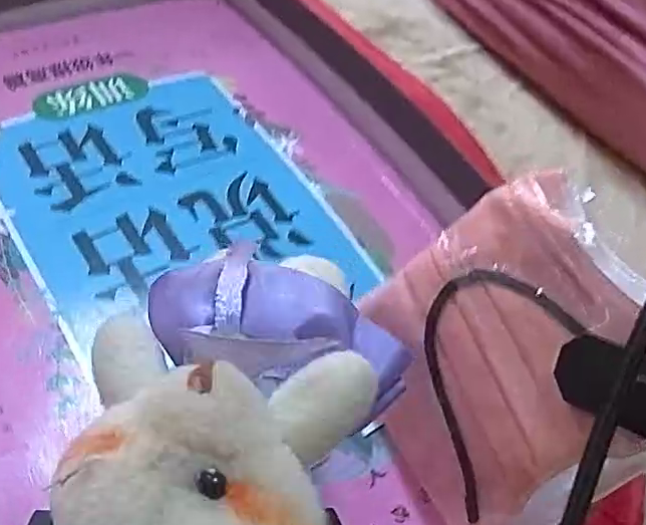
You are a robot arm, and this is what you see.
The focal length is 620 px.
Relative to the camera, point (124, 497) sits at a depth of 0.090m.
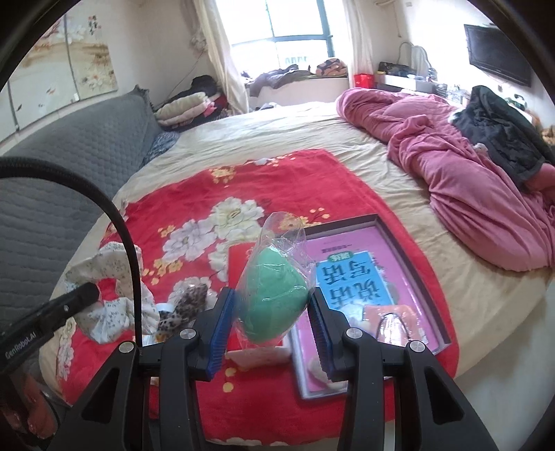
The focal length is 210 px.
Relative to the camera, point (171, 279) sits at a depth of 0.429m.
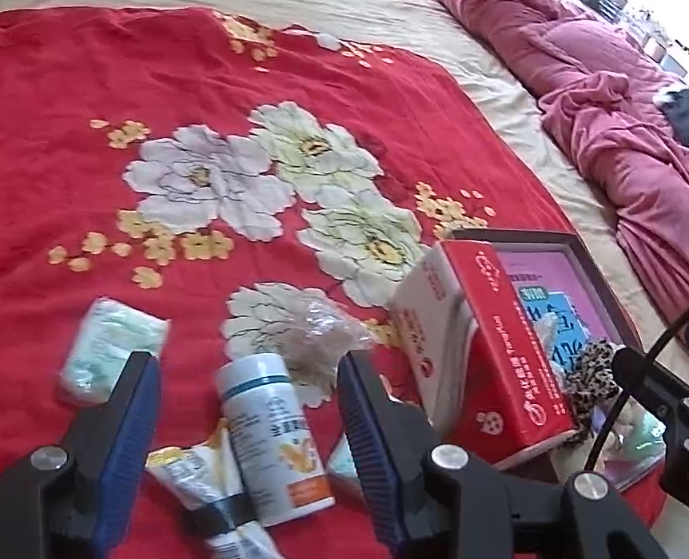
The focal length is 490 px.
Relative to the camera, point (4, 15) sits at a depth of 0.468m.
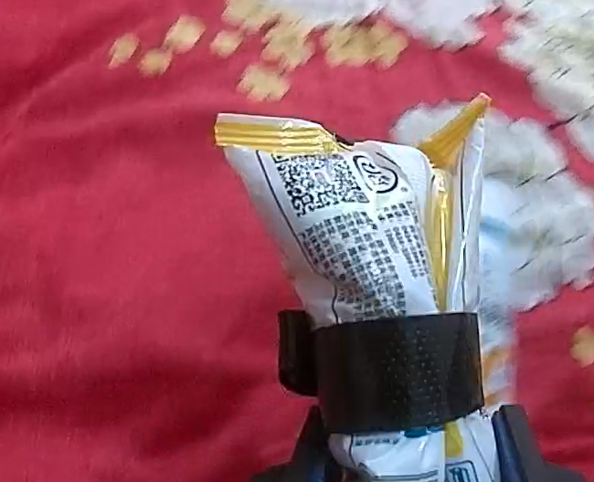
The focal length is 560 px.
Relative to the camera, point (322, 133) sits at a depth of 0.112m.
